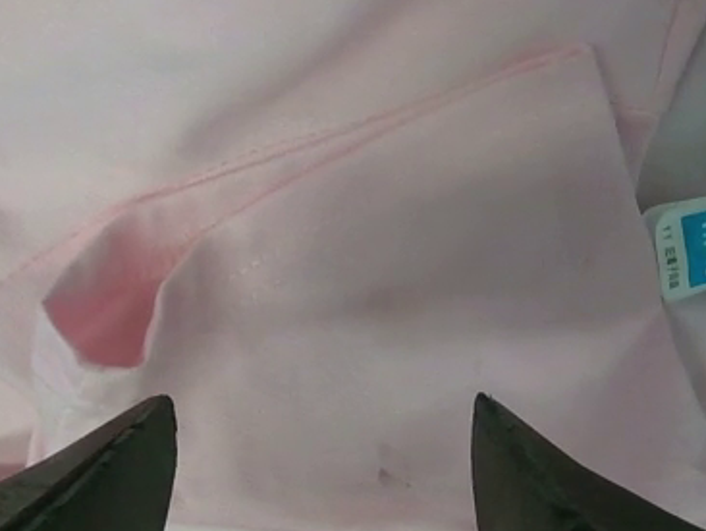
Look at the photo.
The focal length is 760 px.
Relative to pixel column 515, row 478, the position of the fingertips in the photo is higher.
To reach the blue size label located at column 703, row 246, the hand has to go right.
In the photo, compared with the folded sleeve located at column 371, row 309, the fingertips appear lower.
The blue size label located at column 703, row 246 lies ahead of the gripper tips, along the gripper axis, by 5.6 centimeters.
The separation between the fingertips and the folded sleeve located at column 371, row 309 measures 5.5 centimeters.
